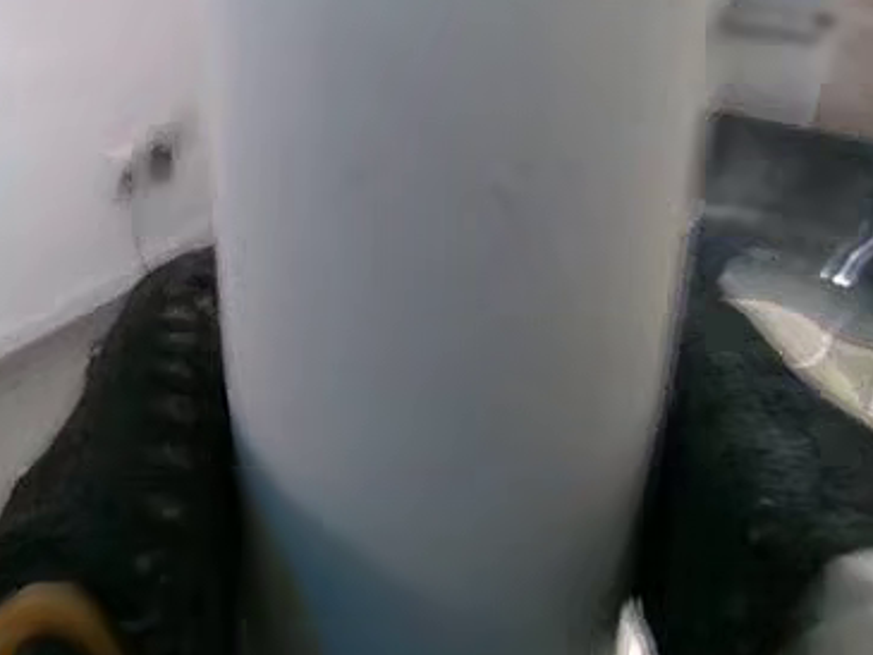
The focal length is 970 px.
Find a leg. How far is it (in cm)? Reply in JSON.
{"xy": [446, 132], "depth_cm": 5.5}
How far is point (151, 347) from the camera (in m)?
0.073
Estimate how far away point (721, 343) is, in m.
0.072
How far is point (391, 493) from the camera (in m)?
0.062
